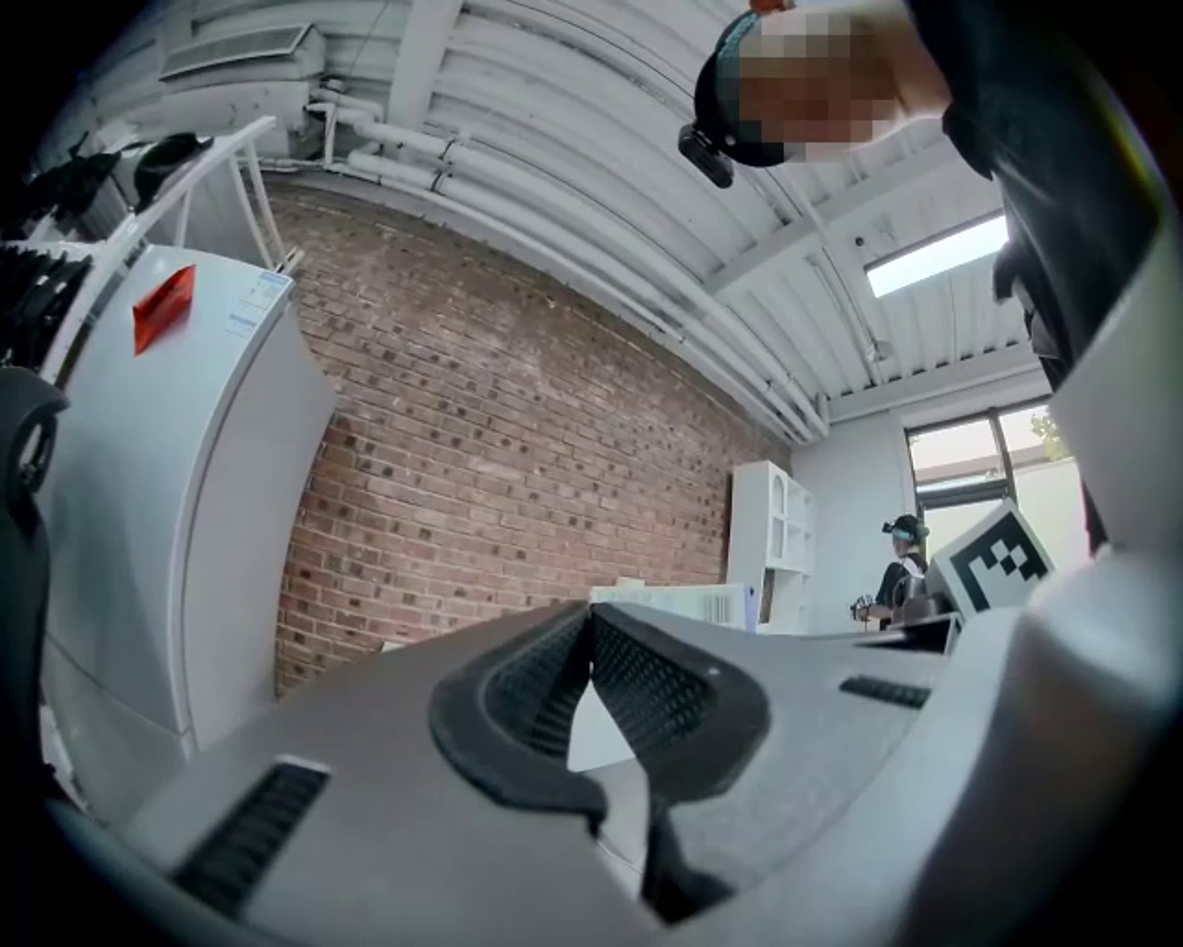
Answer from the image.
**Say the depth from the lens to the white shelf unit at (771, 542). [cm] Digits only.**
156.9

